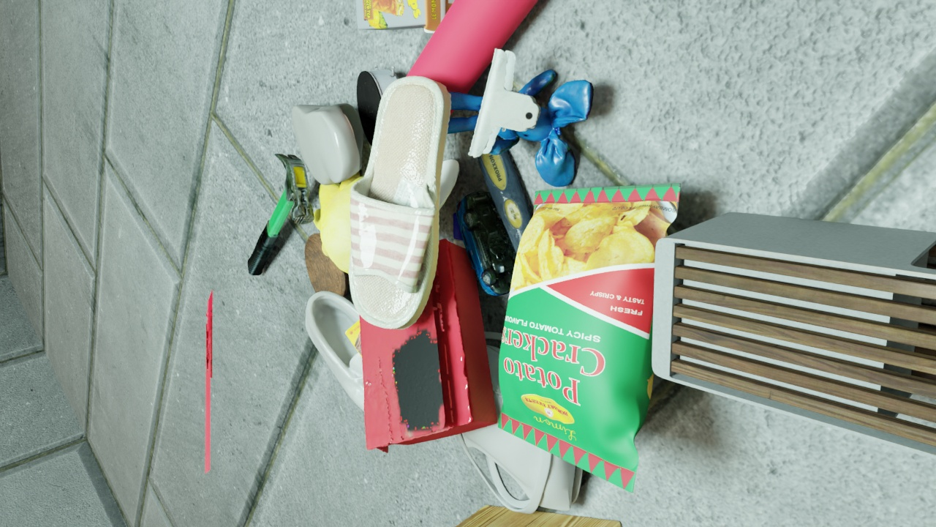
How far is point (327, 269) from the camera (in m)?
1.010
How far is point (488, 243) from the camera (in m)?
0.738
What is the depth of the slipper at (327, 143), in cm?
87.4
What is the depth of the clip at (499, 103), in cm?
63.5
